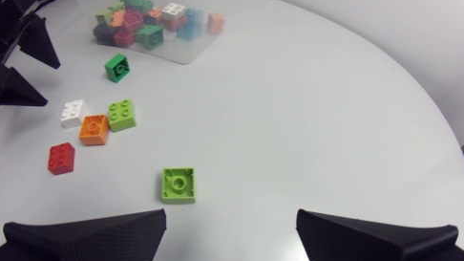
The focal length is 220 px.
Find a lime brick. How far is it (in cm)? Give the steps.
Pixel: (179, 184)
Opposite edges: (161, 185), (193, 185)
Size in pixels = 193 - 161 = 32 px
True size ≈ 3.2 cm
Distance = focal length * true size / size in pixels = 220 * 3.2 / 32 = 22.0 cm
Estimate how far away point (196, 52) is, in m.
0.302
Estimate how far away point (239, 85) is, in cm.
29.9
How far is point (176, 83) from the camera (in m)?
0.288
